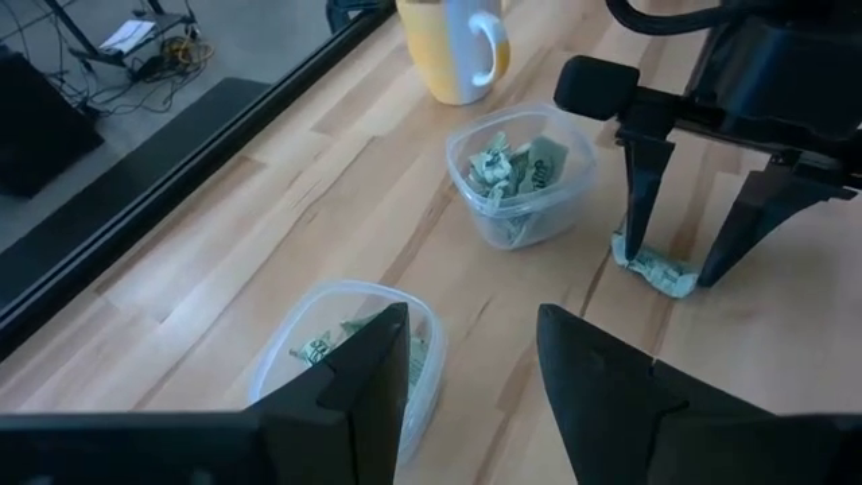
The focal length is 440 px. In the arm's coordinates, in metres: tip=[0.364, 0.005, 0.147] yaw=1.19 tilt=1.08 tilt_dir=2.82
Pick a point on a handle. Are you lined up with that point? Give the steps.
Handle: pixel (486, 24)
Where the gripper would land if lowered vertically: (489, 476)
Gap right in the image ≈ 0.026 m
Gap up in the image ≈ 0.286 m
Image right, in the arm's axes = (cos(yaw), sin(yaw)) = (cos(1.19), sin(1.19)) = (0.372, 0.928)
Image up, in the arm's axes = (-sin(yaw), cos(yaw)) = (-0.928, 0.372)
Move = gap right × image right + gap up × image up = 0.026 × (0.372, 0.928) + 0.286 × (-0.928, 0.372) = (-0.256, 0.131) m
Target = tip + move = (0.364, 0.005) + (-0.256, 0.131) = (0.108, 0.136) m
Length of the move = √((-0.256)² + 0.131²) = 0.288 m
Lined up (within 0.02 m)? 0.288 ≥ 0.02, so no
